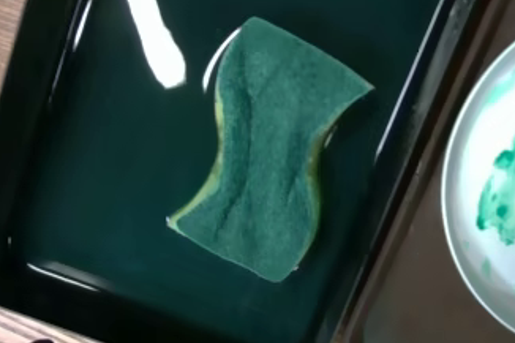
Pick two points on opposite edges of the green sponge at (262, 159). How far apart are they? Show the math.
Real size ≈ 11.2 cm
Opposite edges: (225, 258), (307, 44)
Size in the image = √((307 - 225)² + (258 - 44)²) = 229 px
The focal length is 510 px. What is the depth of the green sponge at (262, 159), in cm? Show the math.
Distance from the camera = focal length · real size / size in the image = 510 · 11.2 / 229 = 24.9 cm
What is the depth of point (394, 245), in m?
0.282
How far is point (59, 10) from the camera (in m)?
0.249
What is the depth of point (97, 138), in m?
0.274
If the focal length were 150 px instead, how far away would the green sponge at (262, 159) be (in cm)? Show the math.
Distance from the camera = focal length · real size / size in the image = 150 · 11.2 / 229 = 7.3 cm
